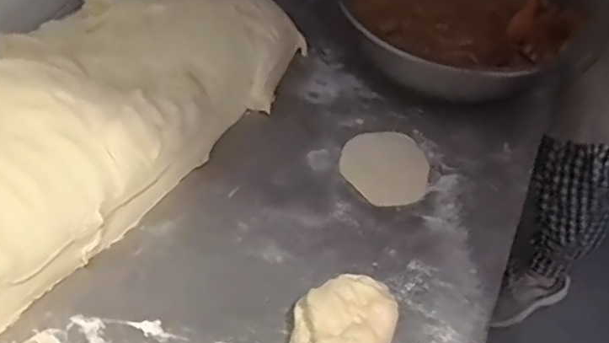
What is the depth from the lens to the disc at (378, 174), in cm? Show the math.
Edges: (338, 167), (430, 167)
Physical size parallel to the image plane ≈ 12.7 cm
Apparent size = 430 − 338 = 92 px
Focal length ≈ 570 px
Distance = focal length × physical size / apparent size = 570 × 12.7 / 92 = 78.7 cm
